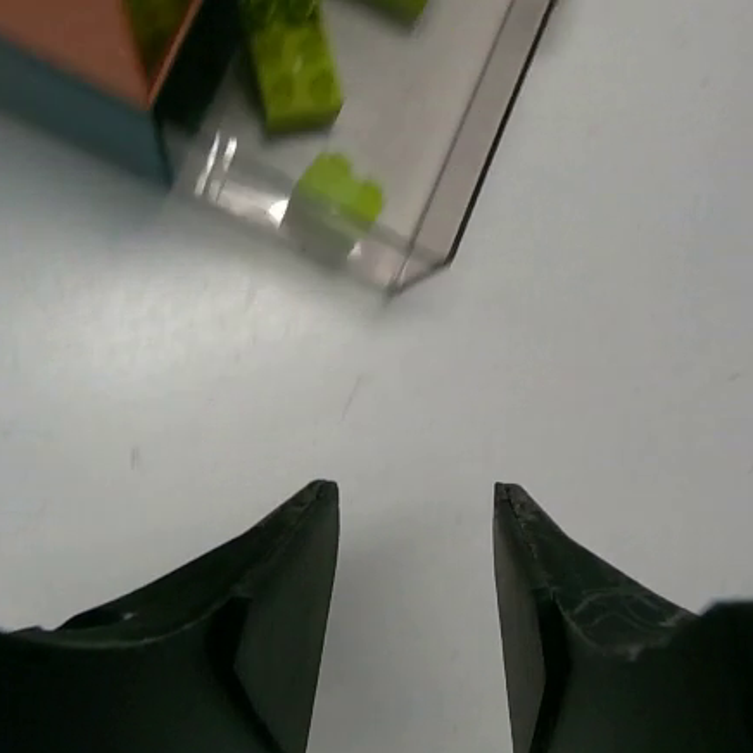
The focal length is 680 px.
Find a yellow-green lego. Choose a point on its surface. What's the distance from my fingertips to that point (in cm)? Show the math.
Where the fingertips would meet: at (413, 497), depth ≈ 14.9 cm
Yellow-green lego: at (291, 50), depth ≈ 27.3 cm
Ahead = object depth - fingertip depth = 27.3 - 14.9 = 12.4 cm
Right of the fingertips ≈ -5.4 cm
Down from the fingertips ≈ -16.7 cm
Distance = √(ahead² + right² + down²) = √(12.4² + (-5.4)² + (-16.7)²) = 21.5 cm
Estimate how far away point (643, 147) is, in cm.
35.0
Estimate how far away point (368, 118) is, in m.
0.307
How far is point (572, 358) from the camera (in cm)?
33.8
